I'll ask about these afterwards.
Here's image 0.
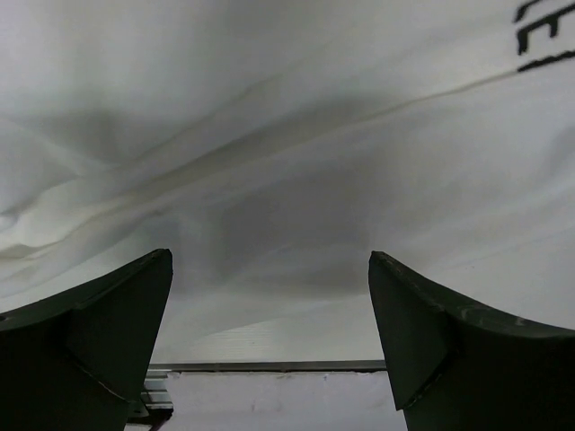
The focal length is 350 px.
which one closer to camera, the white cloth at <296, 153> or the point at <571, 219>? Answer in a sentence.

The white cloth at <296, 153> is closer to the camera.

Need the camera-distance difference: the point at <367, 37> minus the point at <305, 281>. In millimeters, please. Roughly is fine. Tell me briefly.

Estimated -89 millimetres.

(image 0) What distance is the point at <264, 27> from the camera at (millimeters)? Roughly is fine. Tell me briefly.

Around 105 millimetres.

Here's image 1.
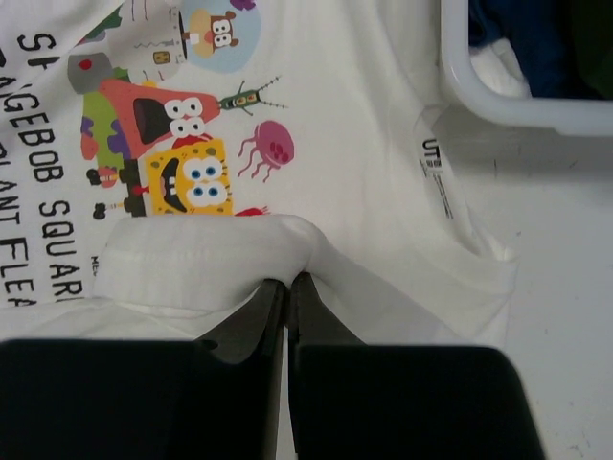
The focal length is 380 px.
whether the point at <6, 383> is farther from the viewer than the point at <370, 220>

No.

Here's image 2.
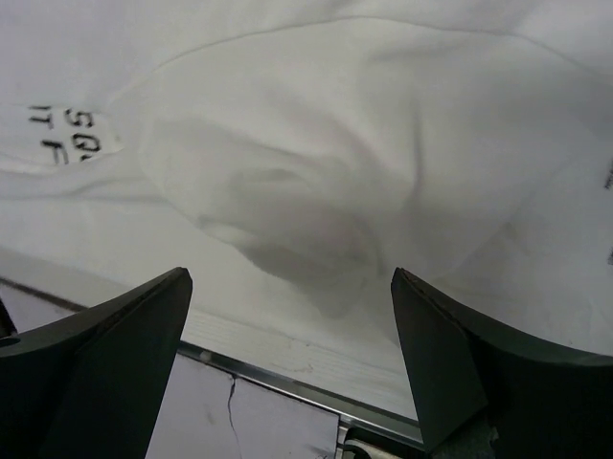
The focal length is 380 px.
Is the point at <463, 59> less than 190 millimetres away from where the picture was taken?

Yes.

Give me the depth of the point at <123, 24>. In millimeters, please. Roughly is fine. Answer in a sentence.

I'd estimate 199 millimetres.

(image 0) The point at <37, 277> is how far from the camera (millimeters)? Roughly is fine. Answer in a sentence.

Its depth is about 186 millimetres.

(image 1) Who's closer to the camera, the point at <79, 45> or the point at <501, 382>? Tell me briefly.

Looks like the point at <501, 382>.

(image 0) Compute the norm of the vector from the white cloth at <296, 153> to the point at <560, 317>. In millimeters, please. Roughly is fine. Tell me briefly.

~229 millimetres

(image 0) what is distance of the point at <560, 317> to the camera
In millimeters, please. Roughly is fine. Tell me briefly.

237 millimetres or so.

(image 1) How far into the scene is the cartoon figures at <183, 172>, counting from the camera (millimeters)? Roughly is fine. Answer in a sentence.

It's 282 millimetres away.

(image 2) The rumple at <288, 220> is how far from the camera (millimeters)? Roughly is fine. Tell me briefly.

Somewhere near 220 millimetres.

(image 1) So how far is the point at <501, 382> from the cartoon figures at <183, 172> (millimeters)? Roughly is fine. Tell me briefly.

approx 281 millimetres

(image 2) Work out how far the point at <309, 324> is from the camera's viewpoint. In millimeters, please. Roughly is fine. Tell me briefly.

Estimated at 254 millimetres.

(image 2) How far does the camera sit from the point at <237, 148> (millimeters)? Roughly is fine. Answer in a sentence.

It's 210 millimetres away.

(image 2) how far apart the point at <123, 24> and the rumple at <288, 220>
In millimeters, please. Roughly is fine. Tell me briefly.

approx 139 millimetres

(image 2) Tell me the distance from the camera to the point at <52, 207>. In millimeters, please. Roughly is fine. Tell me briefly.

About 301 millimetres from the camera.

